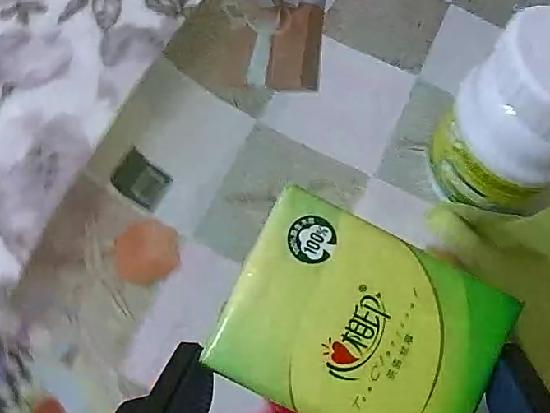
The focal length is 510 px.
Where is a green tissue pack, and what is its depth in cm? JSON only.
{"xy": [360, 335], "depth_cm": 10.6}
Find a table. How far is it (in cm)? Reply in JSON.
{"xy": [453, 3], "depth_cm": 28.8}
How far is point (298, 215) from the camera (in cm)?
11.1
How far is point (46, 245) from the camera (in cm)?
18.4
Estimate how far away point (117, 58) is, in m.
0.246
